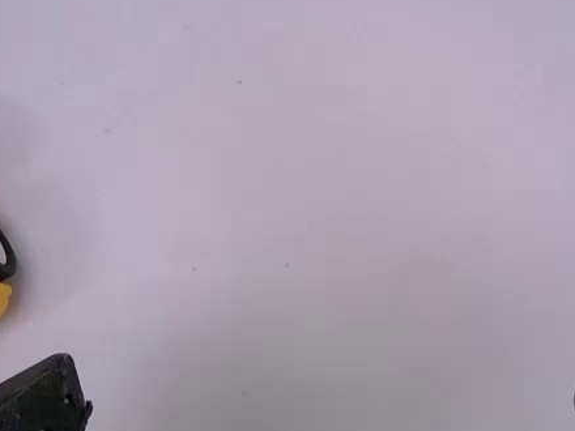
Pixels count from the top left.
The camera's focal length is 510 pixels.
<question>distance from camera to point (96, 157) (mm)?</question>
<answer>210 millimetres</answer>
<question>Is the gap between the camera and point (65, 274) smaller than 100 millimetres? (Y/N)</question>
<answer>N</answer>
<question>Point (461, 204) is less than 150 millimetres from camera, true? (Y/N)</question>
<answer>N</answer>
<question>Work out how far point (326, 400) is from the camera's viewpoint. (in mm)</question>
<answer>198 millimetres</answer>
<question>How far from the camera would you say point (557, 63) is (mm)?</question>
<answer>237 millimetres</answer>
<question>Let me know the depth of point (527, 141). (in mm)</question>
<answer>227 millimetres</answer>
<question>100 millimetres — is point (520, 209) closer than that to the camera? (Y/N)</question>
<answer>N</answer>
<question>Roughly how far is point (557, 63) from point (461, 204) in the actual scene (mm)?</question>
<answer>91 millimetres</answer>
